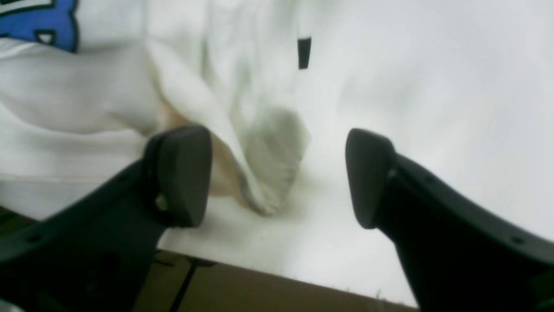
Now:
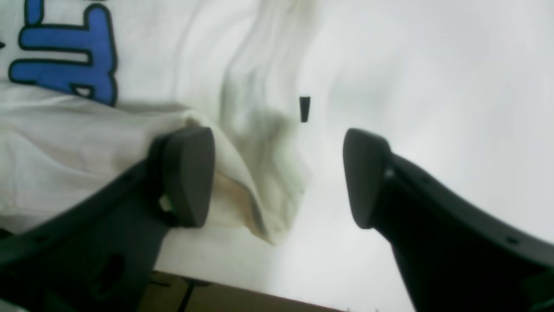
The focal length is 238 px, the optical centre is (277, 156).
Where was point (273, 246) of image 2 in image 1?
[264, 218]
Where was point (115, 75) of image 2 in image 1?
[76, 14]
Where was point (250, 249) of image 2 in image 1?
[240, 221]
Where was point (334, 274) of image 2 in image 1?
[336, 251]
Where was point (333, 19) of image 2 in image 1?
out of view
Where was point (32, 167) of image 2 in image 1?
out of view
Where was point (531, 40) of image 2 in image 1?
out of view
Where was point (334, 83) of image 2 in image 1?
[340, 23]
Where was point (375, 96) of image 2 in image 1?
[389, 40]
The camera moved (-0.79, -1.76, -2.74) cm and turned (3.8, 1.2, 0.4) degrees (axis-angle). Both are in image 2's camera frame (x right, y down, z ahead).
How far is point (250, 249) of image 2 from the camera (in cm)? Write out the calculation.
Same point in image 1: (240, 221)
Lens distortion: small
Corrected for the turn = (240, 221) rotated by (-3.8, -1.2, -0.4) degrees = (235, 239)
Shift in x = 235 − 250 = -15 px
Pixels from centre = 235 − 277 = -42 px
Depth = (focal length × move right − pixels from centre × move ahead) / shift = (238 × (-0.79) − (-42) × (-2.74)) / (-15) = (-188.02 − 115.08) / (-15) = -303.1 / (-15) = 20.2 cm
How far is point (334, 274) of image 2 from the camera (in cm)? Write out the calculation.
Same point in image 1: (336, 251)
Lens distortion: small
Corrected for the turn = (336, 251) rotated by (-3.8, -1.2, -0.4) degrees = (333, 269)
Shift in y = 269 − 274 = -5 px, too small to triangulate
Depth by eye ≈ 20.1 cm
